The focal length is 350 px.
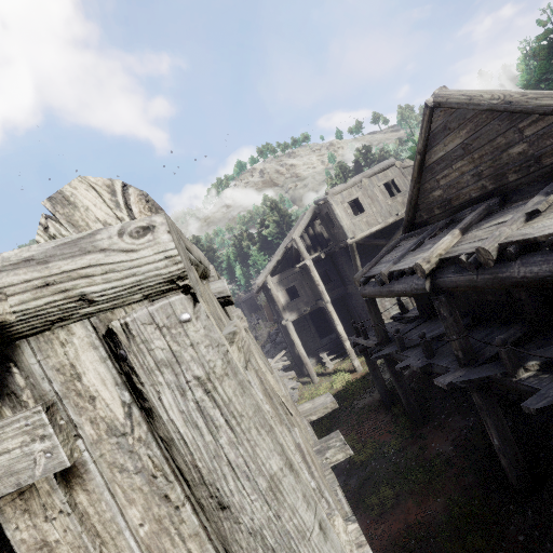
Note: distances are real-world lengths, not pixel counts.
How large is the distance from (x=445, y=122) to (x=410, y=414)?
974 centimetres

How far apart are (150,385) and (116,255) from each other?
493mm

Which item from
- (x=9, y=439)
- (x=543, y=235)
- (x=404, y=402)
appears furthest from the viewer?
(x=404, y=402)

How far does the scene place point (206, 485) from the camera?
1.23m

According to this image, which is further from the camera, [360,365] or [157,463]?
[360,365]

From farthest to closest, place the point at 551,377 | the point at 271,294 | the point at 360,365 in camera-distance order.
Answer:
the point at 271,294
the point at 360,365
the point at 551,377

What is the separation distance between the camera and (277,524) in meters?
1.26

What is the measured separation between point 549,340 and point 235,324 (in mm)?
8084

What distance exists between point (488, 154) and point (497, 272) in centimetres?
351

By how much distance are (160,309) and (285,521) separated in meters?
0.90

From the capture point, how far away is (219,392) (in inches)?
50.4

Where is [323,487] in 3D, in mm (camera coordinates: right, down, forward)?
(290, 1320, 2189)

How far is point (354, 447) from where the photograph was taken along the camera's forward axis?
14.4 meters

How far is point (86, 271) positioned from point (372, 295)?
37.3 feet

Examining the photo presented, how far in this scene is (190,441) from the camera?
1.23 m

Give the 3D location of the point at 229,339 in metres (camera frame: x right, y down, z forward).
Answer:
(-0.26, 0.34, 1.87)

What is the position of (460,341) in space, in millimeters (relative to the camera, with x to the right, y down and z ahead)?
(4223, 1500, 8152)

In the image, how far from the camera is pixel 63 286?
1236 millimetres

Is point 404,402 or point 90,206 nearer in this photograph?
point 90,206

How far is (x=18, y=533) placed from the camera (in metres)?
1.18

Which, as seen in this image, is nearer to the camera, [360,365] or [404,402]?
[404,402]

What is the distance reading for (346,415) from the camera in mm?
17145

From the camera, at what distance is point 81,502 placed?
4.08 feet
